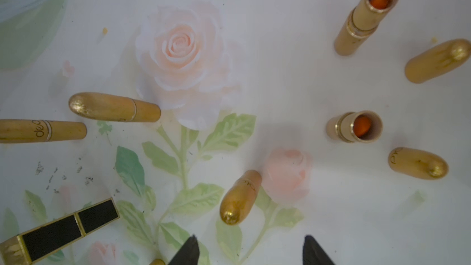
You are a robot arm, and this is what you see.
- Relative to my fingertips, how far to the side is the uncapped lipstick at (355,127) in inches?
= 2 to the right
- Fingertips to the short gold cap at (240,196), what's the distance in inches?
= 1
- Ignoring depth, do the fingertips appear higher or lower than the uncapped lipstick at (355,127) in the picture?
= lower
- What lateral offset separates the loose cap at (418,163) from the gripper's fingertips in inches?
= 4 to the right
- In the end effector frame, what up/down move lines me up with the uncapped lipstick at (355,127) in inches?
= 2 up
